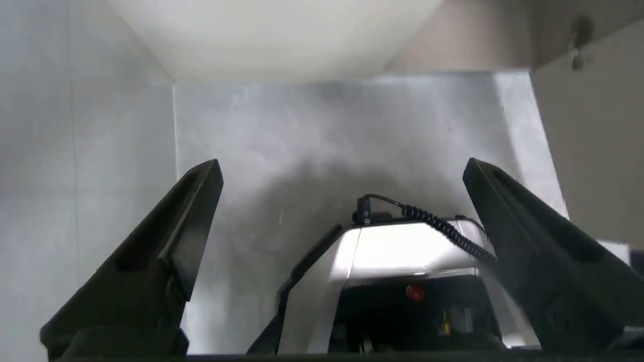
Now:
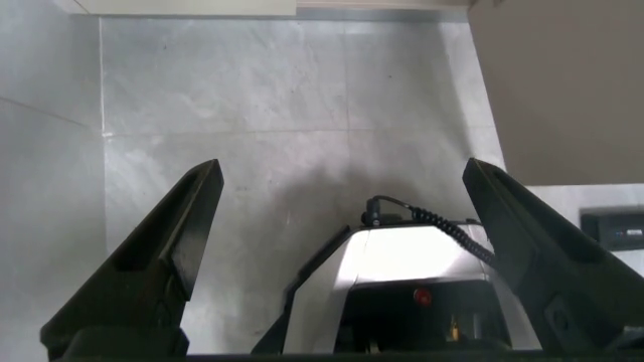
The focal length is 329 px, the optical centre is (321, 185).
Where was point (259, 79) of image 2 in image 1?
[321, 136]
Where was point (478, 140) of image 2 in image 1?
[527, 183]
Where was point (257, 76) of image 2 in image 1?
[319, 133]
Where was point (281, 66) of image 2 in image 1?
[342, 122]
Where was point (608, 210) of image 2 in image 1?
out of view
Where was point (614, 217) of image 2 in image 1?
out of view
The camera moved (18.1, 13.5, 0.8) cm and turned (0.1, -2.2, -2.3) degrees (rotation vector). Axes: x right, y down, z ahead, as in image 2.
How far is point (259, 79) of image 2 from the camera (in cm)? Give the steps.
In image 1: (321, 136)
Lens distortion: small
With the camera's turn undone = (321, 136) rotated by (-0.1, 2.2, 2.3) degrees = (336, 137)
Parallax in x = 336 - 259 = 77 px
Pixels from centre = 336 - 321 = 15 px
Depth = (focal length * move right - pixels from centre * move ahead) / parallax = (329 * 18.1 - 15 * 0.8) / 77 = (5954.9 - 12) / 77 = 5942.9 / 77 = 77.2 cm
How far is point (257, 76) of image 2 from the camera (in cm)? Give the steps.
In image 1: (319, 133)
Lens distortion: small
With the camera's turn undone = (319, 133) rotated by (-0.1, 2.2, 2.3) degrees = (334, 134)
Parallax in x = 334 - 257 = 77 px
Pixels from centre = 334 - 321 = 13 px
Depth = (focal length * move right - pixels from centre * move ahead) / parallax = (329 * 18.1 - 13 * 0.8) / 77 = (5954.9 - 10.4) / 77 = 5944.5 / 77 = 77.2 cm
